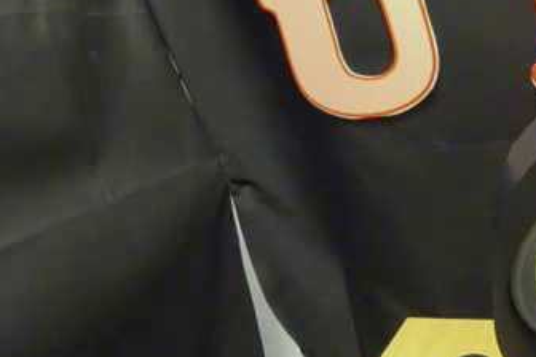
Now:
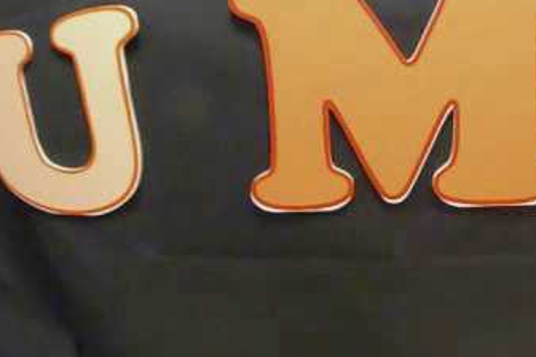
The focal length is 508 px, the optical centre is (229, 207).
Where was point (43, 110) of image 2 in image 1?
[346, 30]
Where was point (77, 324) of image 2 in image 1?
[367, 230]
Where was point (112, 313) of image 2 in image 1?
[406, 209]
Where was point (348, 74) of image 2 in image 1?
out of view
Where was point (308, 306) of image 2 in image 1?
out of view
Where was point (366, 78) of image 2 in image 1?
out of view
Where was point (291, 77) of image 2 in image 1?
out of view
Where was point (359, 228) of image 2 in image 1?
out of view
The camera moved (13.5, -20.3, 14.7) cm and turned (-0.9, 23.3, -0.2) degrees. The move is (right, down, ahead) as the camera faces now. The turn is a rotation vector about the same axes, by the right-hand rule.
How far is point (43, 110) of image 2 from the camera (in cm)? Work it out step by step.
In image 1: (346, 30)
Lens distortion: too large to triangulate
Depth by eye ≈ 69.2 cm
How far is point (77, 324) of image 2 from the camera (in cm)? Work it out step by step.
In image 1: (367, 230)
Lens distortion: too large to triangulate
Depth by eye ≈ 86.2 cm
